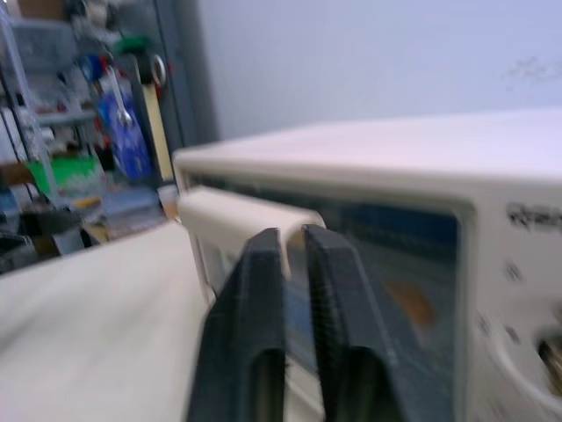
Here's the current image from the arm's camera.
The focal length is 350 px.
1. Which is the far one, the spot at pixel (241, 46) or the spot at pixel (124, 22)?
The spot at pixel (124, 22)
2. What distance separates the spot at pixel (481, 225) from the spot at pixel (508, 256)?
14 millimeters
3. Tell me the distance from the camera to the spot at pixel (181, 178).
328 millimeters
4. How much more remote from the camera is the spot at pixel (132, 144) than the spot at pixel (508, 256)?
977 millimeters
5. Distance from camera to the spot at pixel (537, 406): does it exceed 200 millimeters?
No
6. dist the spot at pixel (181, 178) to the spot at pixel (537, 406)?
293 millimeters
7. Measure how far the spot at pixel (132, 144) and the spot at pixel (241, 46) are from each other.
499 millimeters
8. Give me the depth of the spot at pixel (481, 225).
130 millimeters
